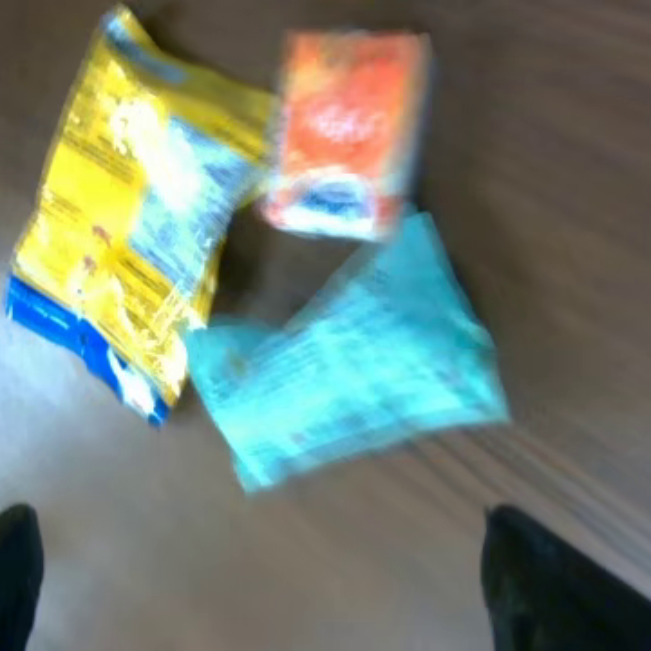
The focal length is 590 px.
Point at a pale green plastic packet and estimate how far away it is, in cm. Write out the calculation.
Position in the image: (328, 387)
Endpoints: (222, 429), (471, 312)
Size in pixels = √((471 - 222)² + (429 - 312)²) = 275 px
Actual size ≈ 10.6 cm
Distance from the camera = focal length · actual size / size in pixels = 590 · 10.6 / 275 = 22.7 cm
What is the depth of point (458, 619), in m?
0.247
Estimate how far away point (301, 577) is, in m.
0.280
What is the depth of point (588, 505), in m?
0.219
